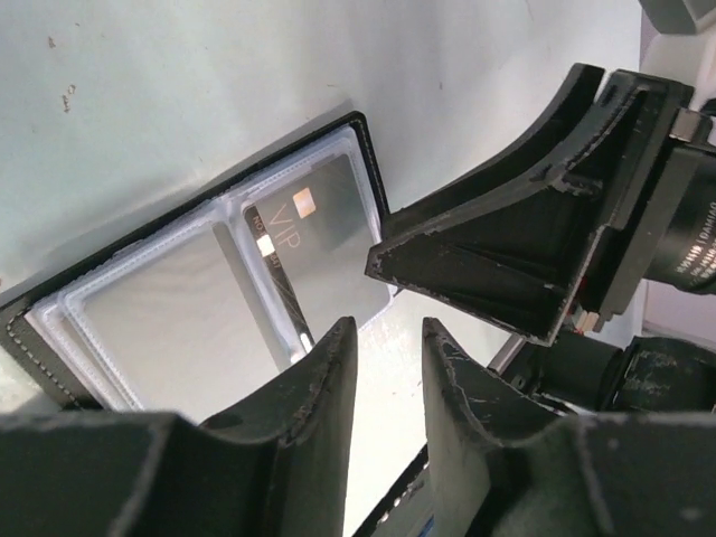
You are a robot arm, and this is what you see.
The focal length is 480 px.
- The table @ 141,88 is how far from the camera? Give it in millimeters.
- 161mm
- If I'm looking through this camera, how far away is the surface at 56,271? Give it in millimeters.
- 157mm
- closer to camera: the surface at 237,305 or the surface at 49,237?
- the surface at 49,237
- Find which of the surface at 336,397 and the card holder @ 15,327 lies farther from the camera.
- the card holder @ 15,327
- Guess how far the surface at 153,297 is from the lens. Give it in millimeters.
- 167mm
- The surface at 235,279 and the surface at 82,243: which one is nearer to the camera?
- the surface at 82,243
